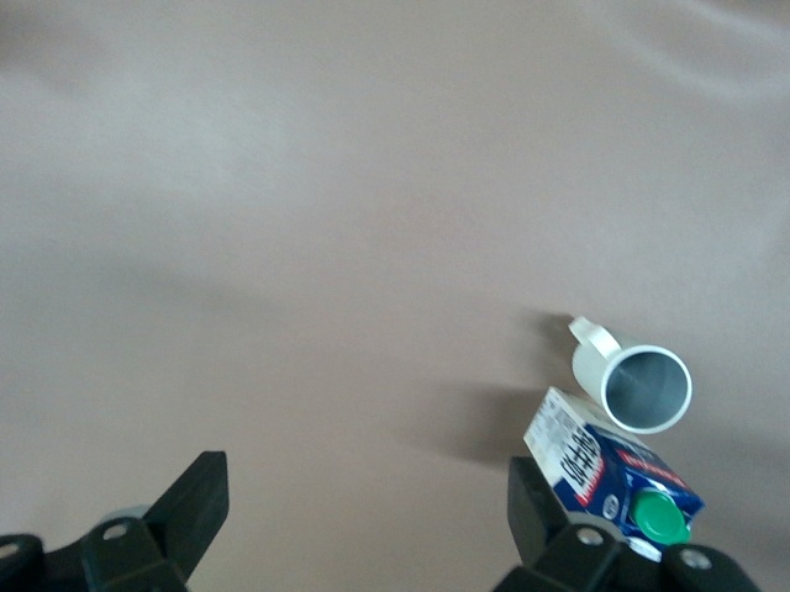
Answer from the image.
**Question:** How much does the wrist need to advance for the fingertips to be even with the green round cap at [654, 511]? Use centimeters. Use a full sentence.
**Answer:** The remaining forward travel before the fingers are even with the green round cap at [654, 511] is 17.0 cm.

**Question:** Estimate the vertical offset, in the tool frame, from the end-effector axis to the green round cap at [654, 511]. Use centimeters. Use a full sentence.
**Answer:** The up/down offset of the green round cap at [654, 511] from the tool axis, in the tool frame, is 10.5 cm down.

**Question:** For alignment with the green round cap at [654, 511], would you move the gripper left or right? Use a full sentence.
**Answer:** Horizontally, the green round cap at [654, 511] is offset from the gripper to the right.

